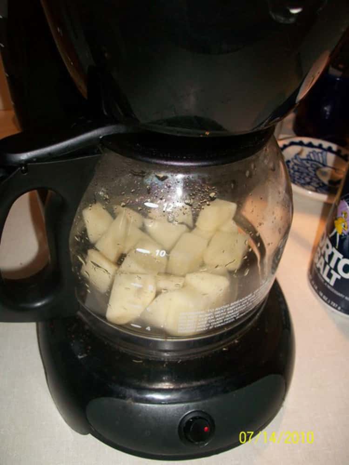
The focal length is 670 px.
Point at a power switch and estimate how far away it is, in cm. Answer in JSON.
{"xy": [196, 428], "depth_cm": 42.0}
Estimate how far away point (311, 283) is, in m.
0.56
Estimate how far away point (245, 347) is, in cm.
44.7
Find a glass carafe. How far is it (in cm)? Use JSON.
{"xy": [179, 240], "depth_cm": 43.3}
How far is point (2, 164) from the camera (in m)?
0.37
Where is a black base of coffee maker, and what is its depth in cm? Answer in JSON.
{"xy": [170, 386], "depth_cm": 42.5}
